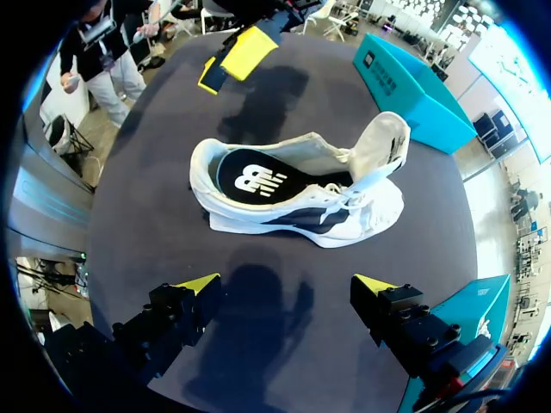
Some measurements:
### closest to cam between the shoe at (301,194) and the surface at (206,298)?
The surface at (206,298)

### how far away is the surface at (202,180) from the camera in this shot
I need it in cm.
~14.7 centimeters

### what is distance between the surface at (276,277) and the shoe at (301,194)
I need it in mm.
~132 millimeters

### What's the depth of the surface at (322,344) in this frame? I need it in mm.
~209 millimeters

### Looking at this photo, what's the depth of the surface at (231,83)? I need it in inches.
~12.7 inches

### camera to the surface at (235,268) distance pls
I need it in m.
~0.225 meters

